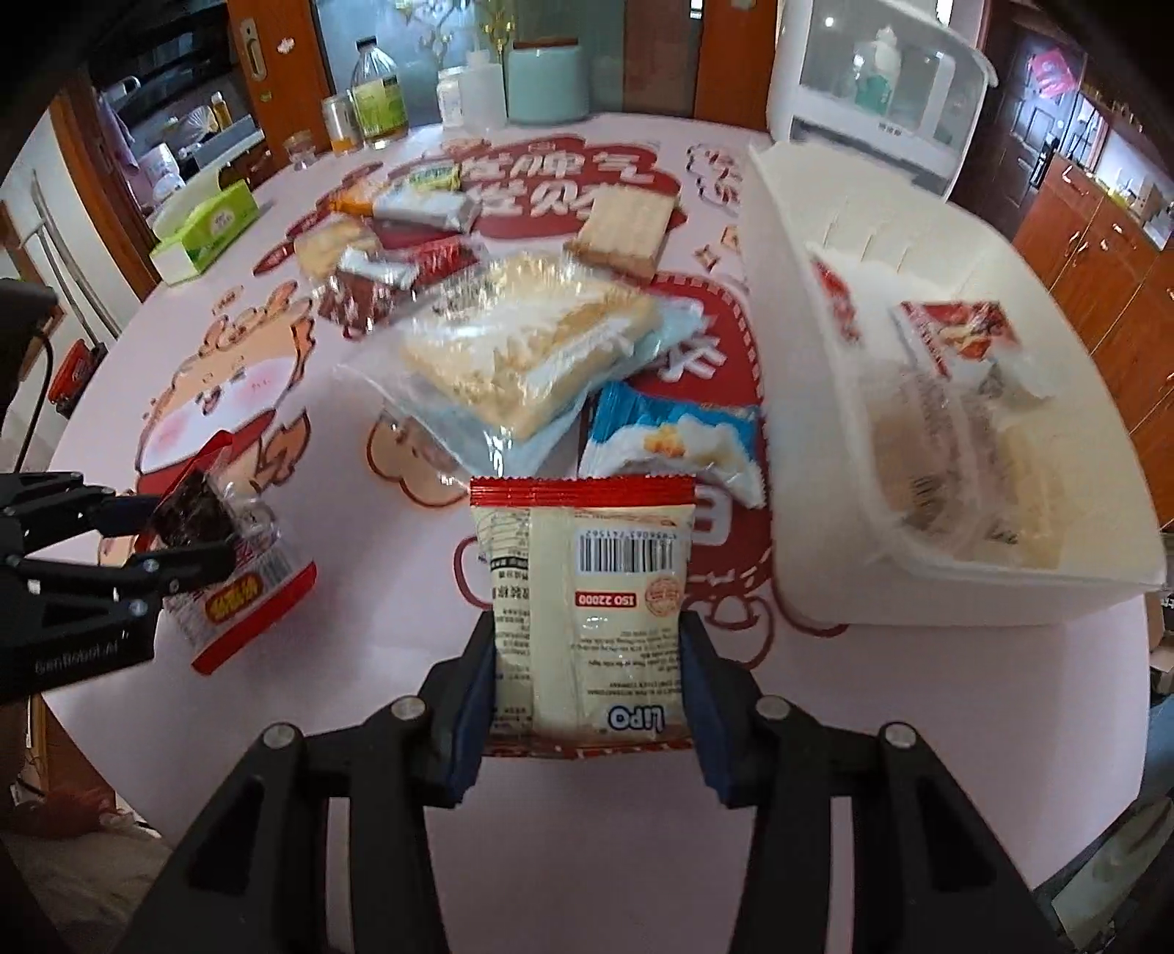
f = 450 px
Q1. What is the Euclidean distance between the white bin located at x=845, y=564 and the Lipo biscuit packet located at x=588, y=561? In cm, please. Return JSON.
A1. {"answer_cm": 7.1}

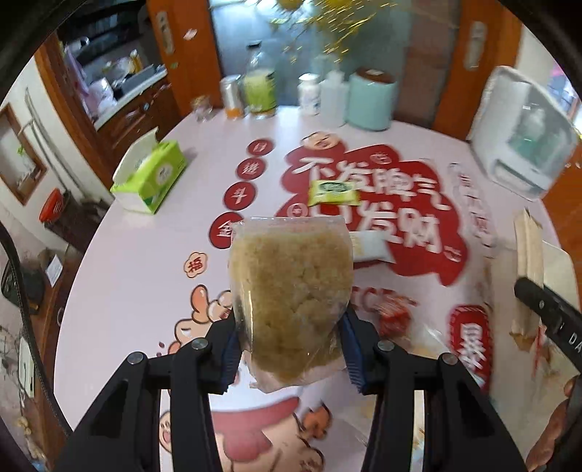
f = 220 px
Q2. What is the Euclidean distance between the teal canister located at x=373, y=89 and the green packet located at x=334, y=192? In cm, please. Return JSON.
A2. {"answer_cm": 25.4}

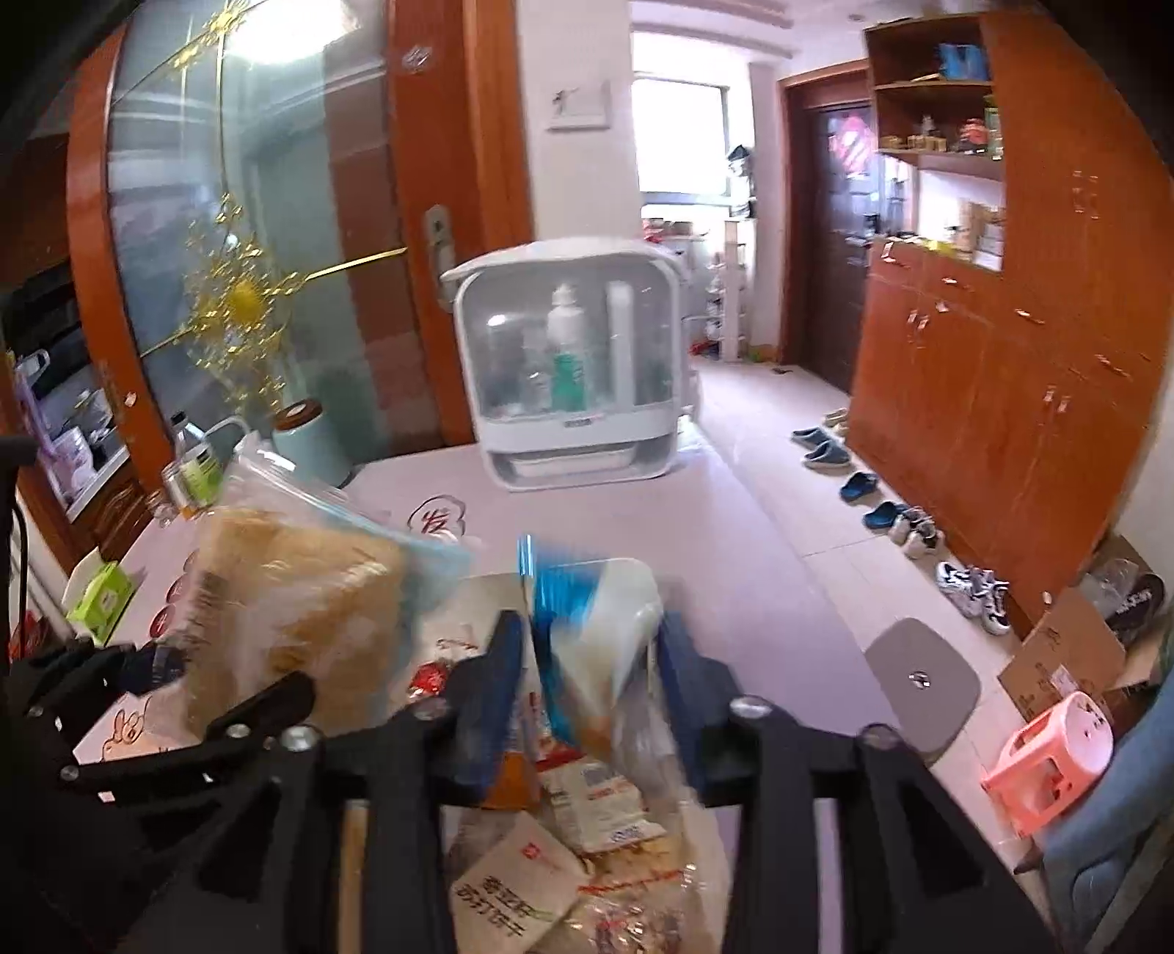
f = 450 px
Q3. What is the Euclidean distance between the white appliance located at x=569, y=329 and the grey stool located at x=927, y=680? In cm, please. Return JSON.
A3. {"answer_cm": 79.9}

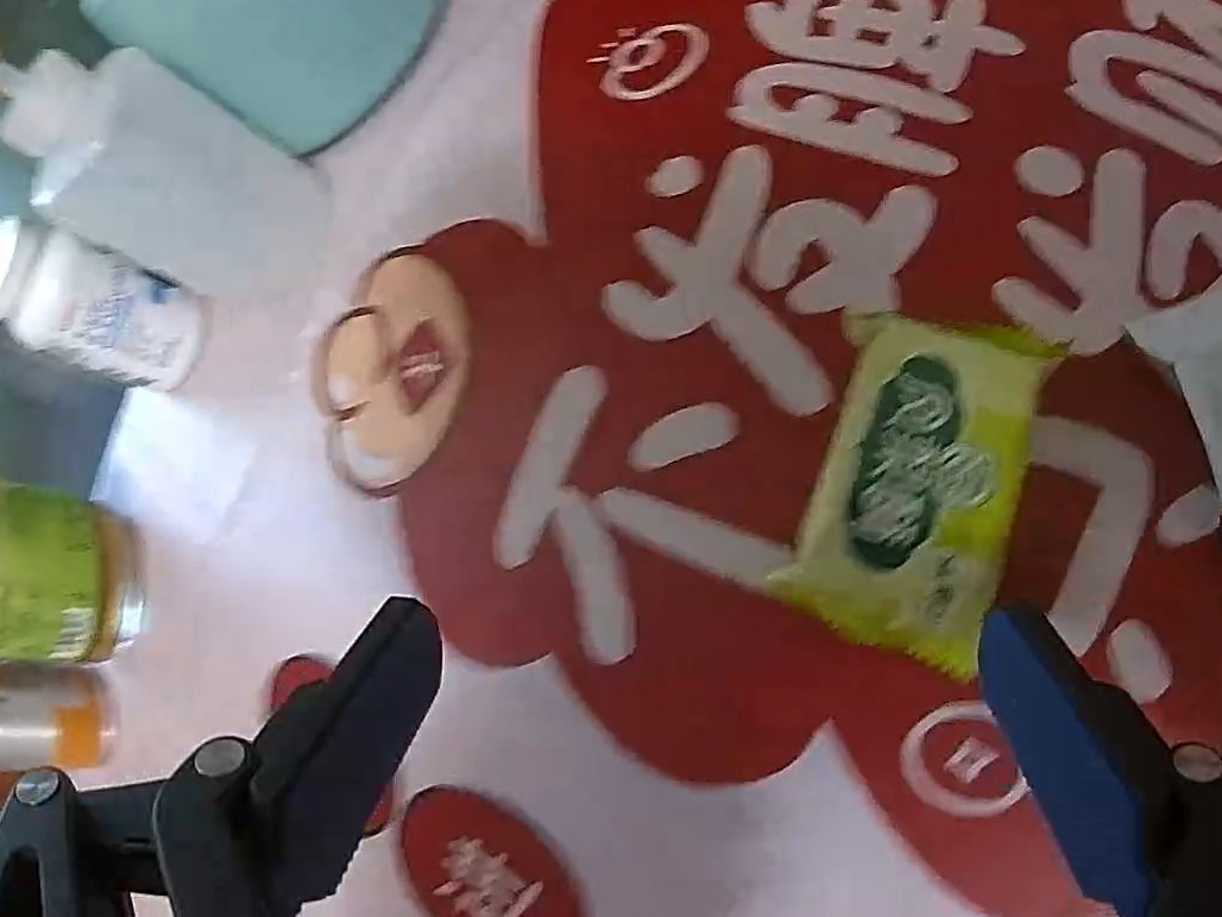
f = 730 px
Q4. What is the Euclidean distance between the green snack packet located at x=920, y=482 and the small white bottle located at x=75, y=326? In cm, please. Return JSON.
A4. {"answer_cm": 27.2}

